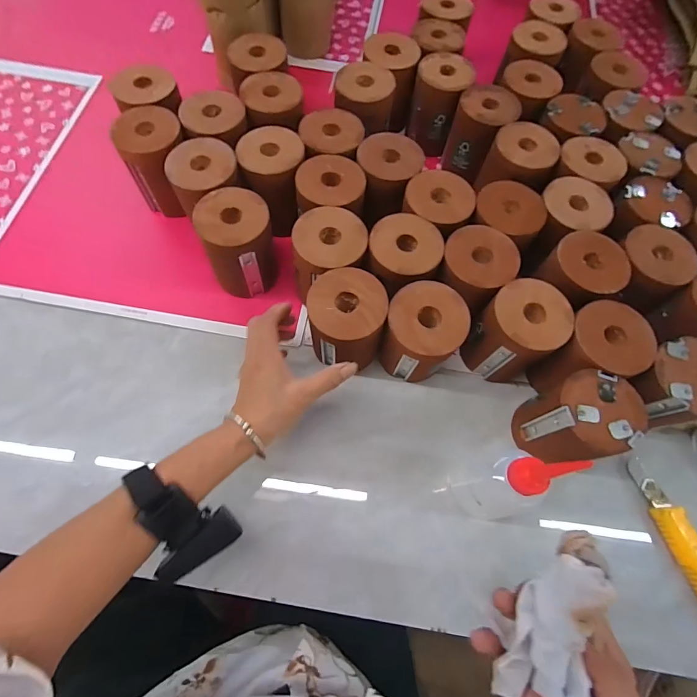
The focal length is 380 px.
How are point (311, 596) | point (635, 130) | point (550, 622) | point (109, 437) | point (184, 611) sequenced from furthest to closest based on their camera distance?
point (635, 130) > point (184, 611) > point (109, 437) > point (311, 596) > point (550, 622)

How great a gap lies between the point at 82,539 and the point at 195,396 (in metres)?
0.203

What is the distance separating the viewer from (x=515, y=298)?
37.9 centimetres

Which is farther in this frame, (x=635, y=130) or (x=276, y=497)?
(x=635, y=130)

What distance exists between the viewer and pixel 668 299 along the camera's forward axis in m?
0.428

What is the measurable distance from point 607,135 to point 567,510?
47.5 centimetres

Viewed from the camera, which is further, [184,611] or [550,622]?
[184,611]

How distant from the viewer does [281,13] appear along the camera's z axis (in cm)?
66.2

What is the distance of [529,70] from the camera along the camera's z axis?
1.806 ft

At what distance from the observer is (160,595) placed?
452 millimetres

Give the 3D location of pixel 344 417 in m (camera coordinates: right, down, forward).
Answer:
(-0.005, 0.079, 0.419)

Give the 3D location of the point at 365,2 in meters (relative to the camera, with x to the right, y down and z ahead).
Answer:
(0.032, -0.685, 0.793)

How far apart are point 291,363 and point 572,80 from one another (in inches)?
23.63

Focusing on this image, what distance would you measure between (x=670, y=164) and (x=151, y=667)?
2.862ft

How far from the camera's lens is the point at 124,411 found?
16.34 inches

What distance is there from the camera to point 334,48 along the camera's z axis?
71.2cm

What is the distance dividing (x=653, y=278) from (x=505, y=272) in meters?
0.174

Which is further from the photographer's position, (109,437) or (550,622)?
(109,437)

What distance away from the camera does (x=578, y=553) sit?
0.741 ft

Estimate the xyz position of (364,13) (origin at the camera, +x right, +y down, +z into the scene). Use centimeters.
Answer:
(2.9, -65.2, 77.9)

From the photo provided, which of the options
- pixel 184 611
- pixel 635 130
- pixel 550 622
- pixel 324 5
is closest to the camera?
pixel 550 622

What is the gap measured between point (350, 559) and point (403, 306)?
25.4cm

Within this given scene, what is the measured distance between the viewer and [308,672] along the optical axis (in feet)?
1.122
